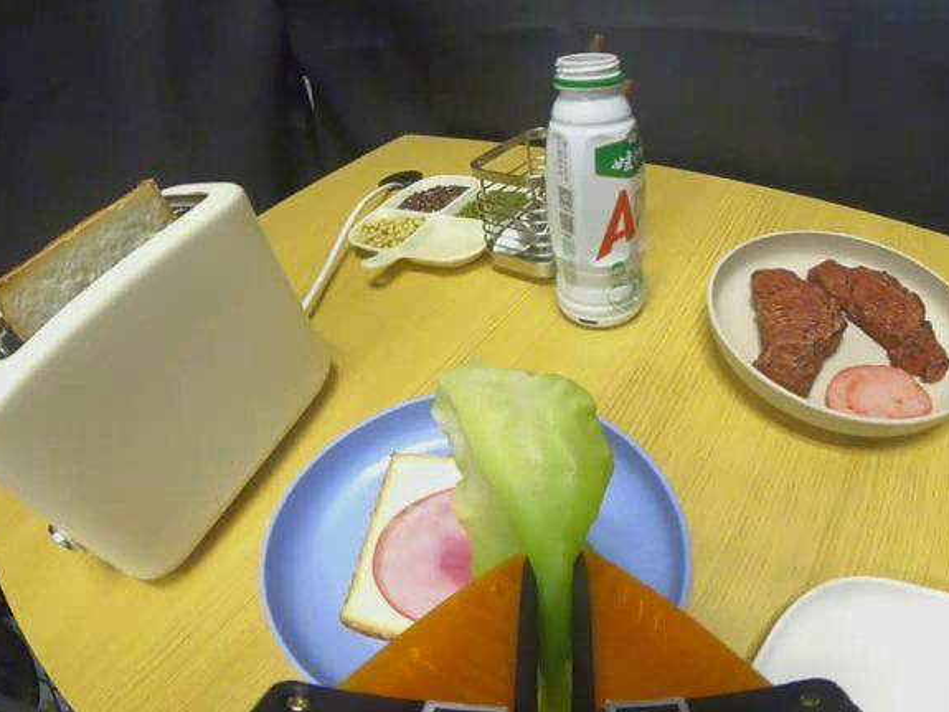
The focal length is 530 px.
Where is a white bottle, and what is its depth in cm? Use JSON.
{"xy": [594, 207], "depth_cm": 31.7}
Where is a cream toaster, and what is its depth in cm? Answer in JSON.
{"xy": [155, 387], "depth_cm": 21.3}
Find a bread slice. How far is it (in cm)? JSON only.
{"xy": [406, 478], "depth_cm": 22.2}
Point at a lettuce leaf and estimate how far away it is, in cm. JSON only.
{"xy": [525, 463], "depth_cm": 15.2}
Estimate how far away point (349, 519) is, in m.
0.252
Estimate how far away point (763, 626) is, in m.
0.192
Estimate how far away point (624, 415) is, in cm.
31.1
